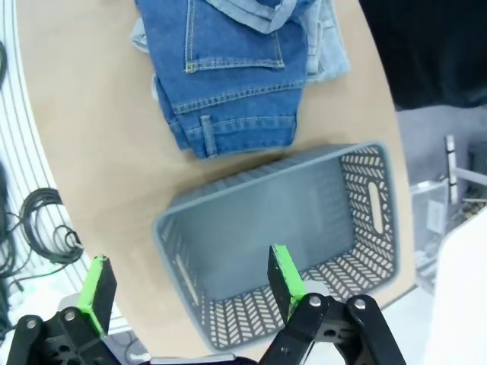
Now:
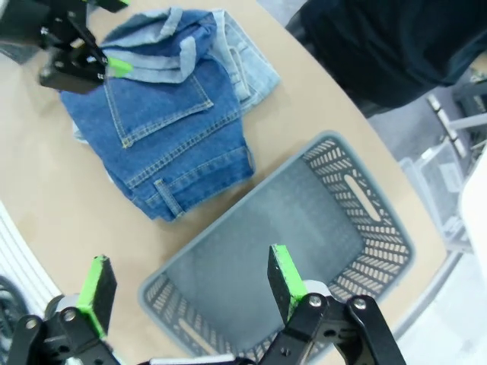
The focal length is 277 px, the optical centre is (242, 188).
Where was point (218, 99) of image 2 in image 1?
[290, 63]
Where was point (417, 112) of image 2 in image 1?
[431, 144]
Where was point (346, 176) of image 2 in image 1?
[371, 184]
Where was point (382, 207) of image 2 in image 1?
[390, 223]
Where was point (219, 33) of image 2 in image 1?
[315, 4]
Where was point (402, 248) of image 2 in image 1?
[389, 265]
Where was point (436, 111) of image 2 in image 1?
[448, 151]
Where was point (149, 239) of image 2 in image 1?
[168, 166]
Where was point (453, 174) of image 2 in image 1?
[438, 214]
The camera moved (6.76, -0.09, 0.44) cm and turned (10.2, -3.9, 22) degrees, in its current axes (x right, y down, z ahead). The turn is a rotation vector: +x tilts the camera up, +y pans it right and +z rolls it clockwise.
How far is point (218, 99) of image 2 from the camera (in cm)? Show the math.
Same point in image 1: (290, 63)
Lens distortion: too large to triangulate
Depth ≈ 37.1 cm
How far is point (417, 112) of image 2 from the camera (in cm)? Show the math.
Same point in image 1: (431, 144)
Lens distortion: too large to triangulate
Depth ≈ 147.4 cm
